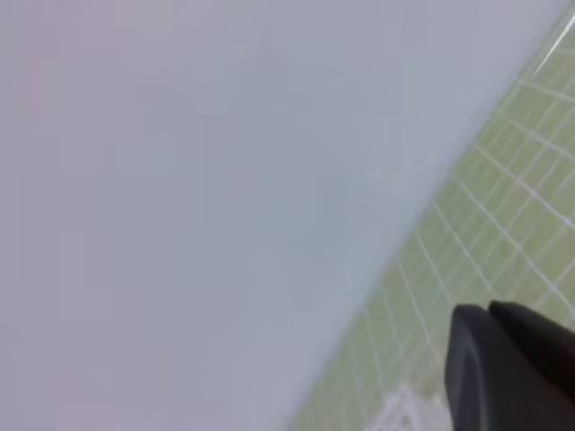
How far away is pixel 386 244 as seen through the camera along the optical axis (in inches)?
32.76

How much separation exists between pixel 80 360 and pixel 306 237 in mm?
417

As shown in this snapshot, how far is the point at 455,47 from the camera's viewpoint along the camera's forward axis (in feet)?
2.346

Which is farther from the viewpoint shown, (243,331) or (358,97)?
(243,331)

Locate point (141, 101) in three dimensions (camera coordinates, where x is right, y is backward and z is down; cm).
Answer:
(-17.9, -72.3, -17.0)

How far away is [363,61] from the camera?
2.385ft

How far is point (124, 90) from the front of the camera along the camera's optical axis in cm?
71.4

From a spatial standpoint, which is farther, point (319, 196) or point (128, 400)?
point (128, 400)

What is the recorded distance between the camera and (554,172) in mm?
544

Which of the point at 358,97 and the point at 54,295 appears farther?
the point at 54,295

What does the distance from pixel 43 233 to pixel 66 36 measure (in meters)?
0.278

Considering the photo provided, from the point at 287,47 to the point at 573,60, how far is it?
336mm

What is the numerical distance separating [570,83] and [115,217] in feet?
1.975

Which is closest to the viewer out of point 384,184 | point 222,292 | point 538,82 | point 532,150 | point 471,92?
point 532,150

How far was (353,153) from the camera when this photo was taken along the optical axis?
0.778m

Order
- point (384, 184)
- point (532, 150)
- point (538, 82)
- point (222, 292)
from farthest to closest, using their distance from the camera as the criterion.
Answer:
1. point (222, 292)
2. point (384, 184)
3. point (538, 82)
4. point (532, 150)

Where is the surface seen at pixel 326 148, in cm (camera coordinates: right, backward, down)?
(6.9, -77.7, -11.7)

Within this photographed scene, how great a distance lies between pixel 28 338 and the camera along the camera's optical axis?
86.4 centimetres

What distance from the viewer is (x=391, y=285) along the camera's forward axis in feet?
2.647

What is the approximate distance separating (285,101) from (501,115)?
286mm

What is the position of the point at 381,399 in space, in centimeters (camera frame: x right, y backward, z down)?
(12.5, -66.4, 20.4)

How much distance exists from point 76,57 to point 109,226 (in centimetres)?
23.8

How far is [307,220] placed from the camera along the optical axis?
2.696ft
